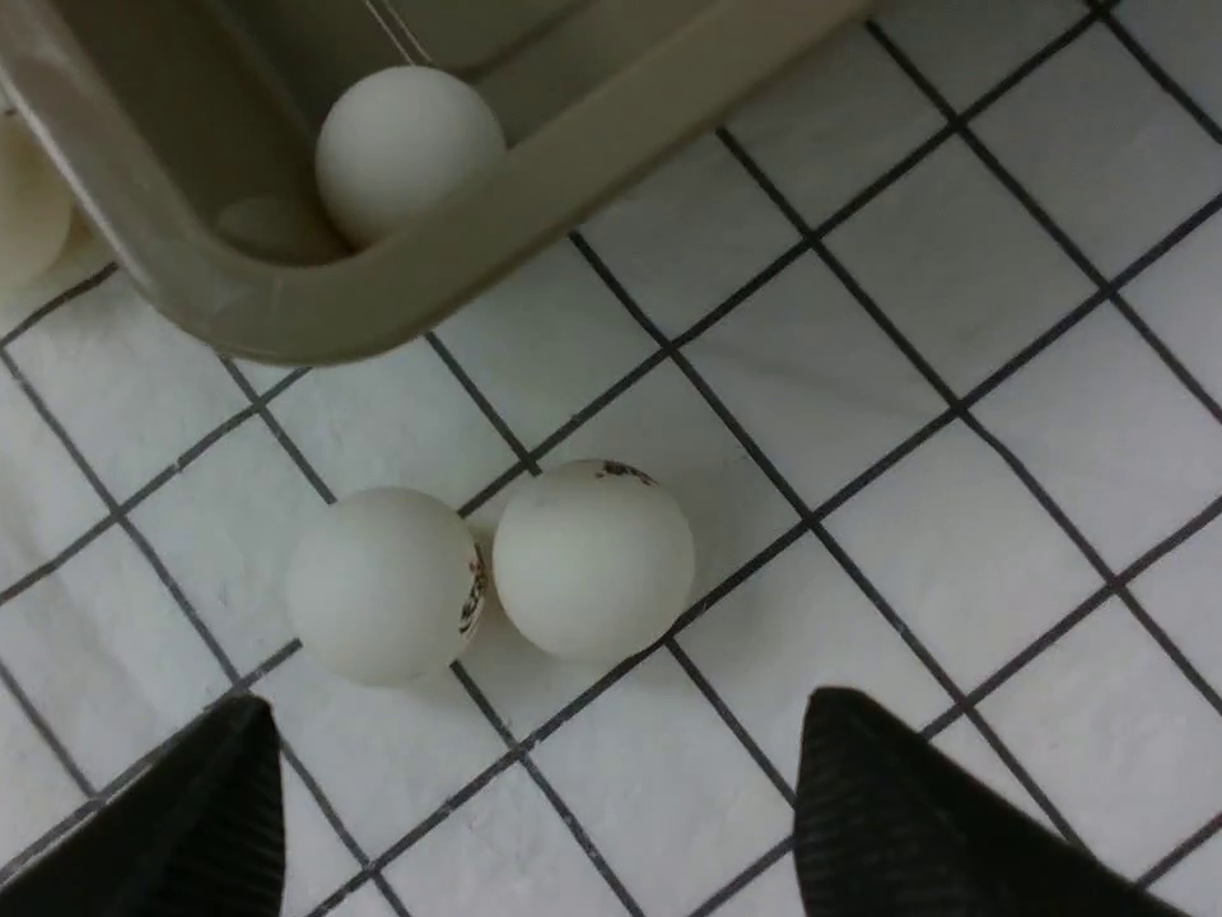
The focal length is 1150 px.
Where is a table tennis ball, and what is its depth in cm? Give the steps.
Position in the image: (385, 575)
Edge pixels: (291, 621), (477, 551)
Size in pixels = sqrt((477 - 291)^2 + (621 - 551)^2) = 199 px
Actual size ≈ 3.9 cm
Depth = focal length * actual size / size in pixels = 1150 * 3.9 / 199 = 22.5 cm
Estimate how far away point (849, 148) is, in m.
0.26
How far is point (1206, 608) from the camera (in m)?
0.24
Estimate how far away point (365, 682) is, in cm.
23.2
